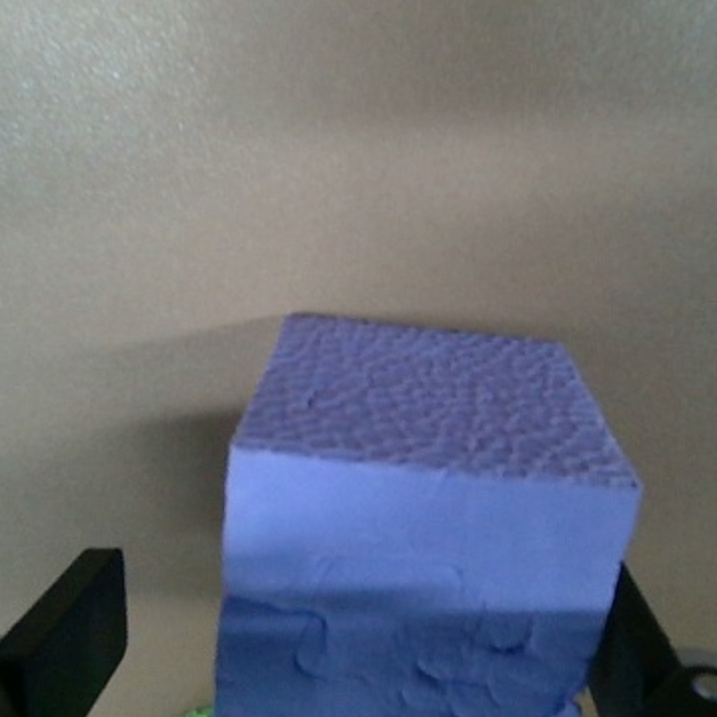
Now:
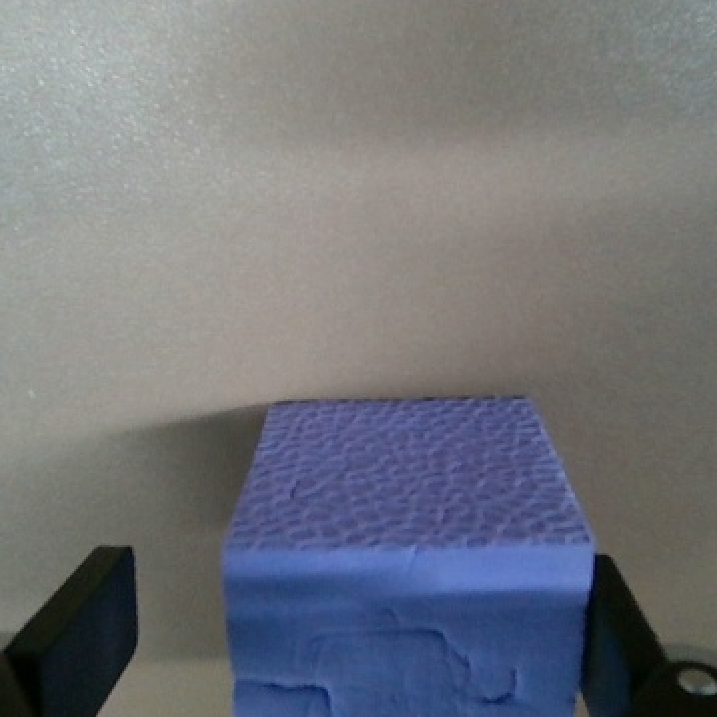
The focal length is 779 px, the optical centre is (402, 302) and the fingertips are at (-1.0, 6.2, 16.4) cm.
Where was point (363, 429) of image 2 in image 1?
[385, 351]
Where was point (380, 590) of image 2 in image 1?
[401, 513]
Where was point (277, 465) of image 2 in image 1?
[293, 373]
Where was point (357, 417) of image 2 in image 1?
[378, 339]
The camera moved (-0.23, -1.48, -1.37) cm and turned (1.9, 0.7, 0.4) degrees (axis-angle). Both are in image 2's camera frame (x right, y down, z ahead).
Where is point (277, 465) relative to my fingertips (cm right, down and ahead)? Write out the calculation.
Same point in image 1: (293, 373)
Lens distortion: small
With the camera's turn undone = (293, 373) rotated by (-1.9, -0.7, -0.4) degrees = (283, 400)
Parallax in y = 400 − 465 = -65 px
Pixels from centre = 400 − 302 = 98 px
Depth = (focal length × move down − pixels from centre × move ahead) / parallax = (779 × (-1.48) − 98 × (-1.37)) / (-65) = (-1152.92 − (-134.26)) / (-65) = -1018.66 / (-65) = 15.7 cm
Right of the camera = (x − centre x) × depth / focal length = (277 − 402) × 15.7 / 779 = -2.5 cm
Down from the camera = (y − centre y) × depth / focal length = (465 − 302) × 15.7 / 779 = 3.3 cm
From the fingertips = (right, down, depth) − fingertips = (-2.5, 3.3, 15.7) − (-1.0, 6.2, 16.4) = (-1.5, -2.9, -0.7) cm
Between the fingers? no
